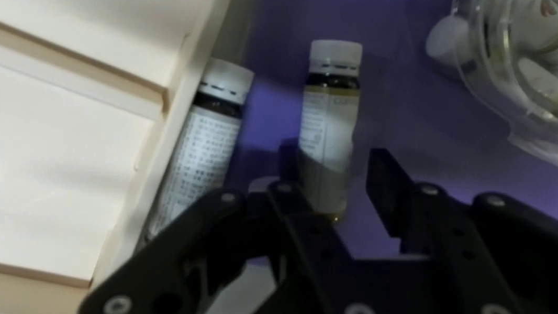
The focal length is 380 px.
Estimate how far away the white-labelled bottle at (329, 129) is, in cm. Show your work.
Physical size ~ 2.1 cm
Opposite edges: (300, 126), (352, 133)
Apparent size = sqrt((352 - 300)**2 + (133 - 126)**2) = 52 px
Distance from the camera = focal length * physical size / apparent size = 380 * 2.1 / 52 = 15.3 cm
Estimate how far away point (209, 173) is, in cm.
15.0
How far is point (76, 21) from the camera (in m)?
0.144
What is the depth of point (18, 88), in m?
0.142
